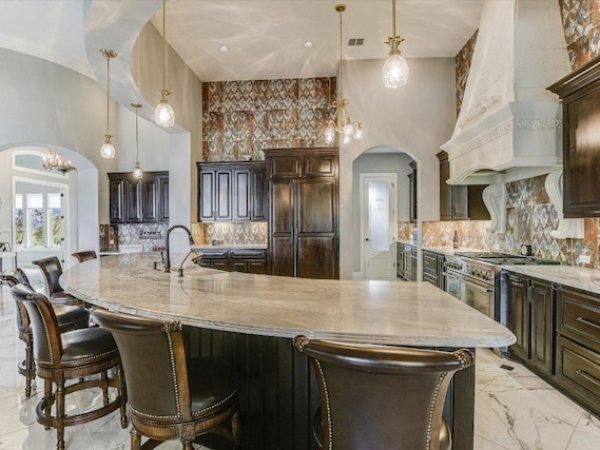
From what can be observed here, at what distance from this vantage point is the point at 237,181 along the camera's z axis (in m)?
6.60

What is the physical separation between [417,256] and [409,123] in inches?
90.6

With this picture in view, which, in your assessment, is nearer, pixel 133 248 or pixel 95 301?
pixel 95 301

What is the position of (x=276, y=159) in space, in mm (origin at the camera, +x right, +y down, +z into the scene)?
(-401, -1134, 6153)

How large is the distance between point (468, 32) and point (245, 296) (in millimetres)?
5188

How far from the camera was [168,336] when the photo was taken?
1394 millimetres

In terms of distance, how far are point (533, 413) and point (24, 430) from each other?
143 inches

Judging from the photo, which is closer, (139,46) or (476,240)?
(139,46)

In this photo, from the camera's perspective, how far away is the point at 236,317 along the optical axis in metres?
1.58

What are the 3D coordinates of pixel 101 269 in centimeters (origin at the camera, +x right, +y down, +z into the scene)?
(-178, 40, 319)

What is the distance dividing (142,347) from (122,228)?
687 centimetres

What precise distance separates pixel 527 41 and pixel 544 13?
0.38 m

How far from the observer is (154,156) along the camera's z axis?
7538mm

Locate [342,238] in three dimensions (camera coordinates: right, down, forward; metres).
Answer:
(0.72, 0.23, 6.00)

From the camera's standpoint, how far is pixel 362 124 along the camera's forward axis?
592cm

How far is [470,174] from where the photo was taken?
4.55 meters

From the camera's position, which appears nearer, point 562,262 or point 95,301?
point 95,301

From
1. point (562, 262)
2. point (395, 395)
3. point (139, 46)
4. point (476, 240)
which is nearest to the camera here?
point (395, 395)

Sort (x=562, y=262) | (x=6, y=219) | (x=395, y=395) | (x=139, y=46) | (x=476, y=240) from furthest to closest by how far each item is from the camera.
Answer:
1. (x=6, y=219)
2. (x=476, y=240)
3. (x=139, y=46)
4. (x=562, y=262)
5. (x=395, y=395)

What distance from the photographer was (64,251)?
333 inches

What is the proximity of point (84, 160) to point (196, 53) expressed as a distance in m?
3.01

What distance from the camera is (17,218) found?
1133 centimetres

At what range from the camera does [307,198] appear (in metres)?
6.08
